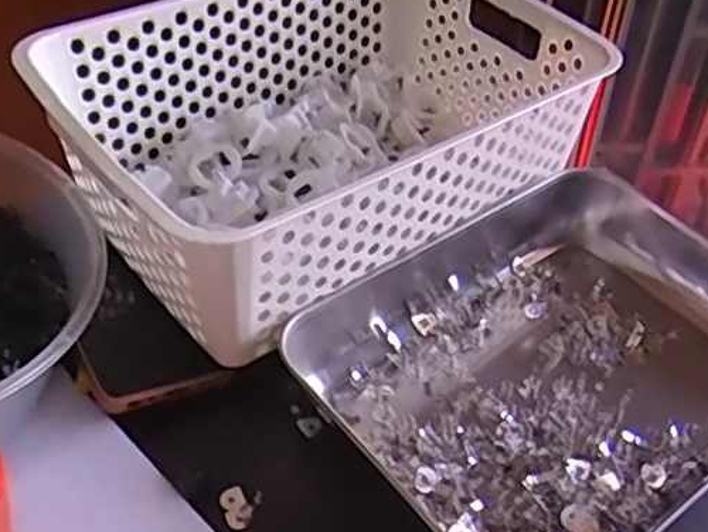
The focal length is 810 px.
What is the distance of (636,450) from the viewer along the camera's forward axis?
1.363ft

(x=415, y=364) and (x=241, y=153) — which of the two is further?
(x=241, y=153)

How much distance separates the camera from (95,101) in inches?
19.78

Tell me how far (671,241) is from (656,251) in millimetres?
12

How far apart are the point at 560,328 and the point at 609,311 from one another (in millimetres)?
32

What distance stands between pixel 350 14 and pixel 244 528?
0.38 m

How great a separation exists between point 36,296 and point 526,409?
0.868 ft

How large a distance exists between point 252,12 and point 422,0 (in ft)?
0.46

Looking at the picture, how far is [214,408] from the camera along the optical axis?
436 millimetres

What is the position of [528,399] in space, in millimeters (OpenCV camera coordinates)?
(97, 74, 442)

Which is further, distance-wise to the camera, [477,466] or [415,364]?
[415,364]

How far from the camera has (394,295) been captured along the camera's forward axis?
0.49m

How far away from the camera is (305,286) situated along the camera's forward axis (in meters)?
0.42

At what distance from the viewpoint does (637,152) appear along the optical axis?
2.722 ft

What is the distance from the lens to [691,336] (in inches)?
18.62

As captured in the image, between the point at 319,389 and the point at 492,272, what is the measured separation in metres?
0.14

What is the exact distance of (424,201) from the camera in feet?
1.44

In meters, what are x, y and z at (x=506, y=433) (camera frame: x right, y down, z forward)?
(0.080, 0.088, 0.420)

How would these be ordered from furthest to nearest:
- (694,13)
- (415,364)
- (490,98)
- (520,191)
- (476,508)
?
(694,13), (490,98), (520,191), (415,364), (476,508)

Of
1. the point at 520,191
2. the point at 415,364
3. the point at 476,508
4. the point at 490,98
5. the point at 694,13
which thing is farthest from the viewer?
the point at 694,13

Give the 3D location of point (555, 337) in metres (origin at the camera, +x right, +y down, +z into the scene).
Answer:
(0.119, 0.042, 0.471)

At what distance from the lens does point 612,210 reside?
20.38 inches

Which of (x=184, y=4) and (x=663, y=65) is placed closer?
(x=184, y=4)
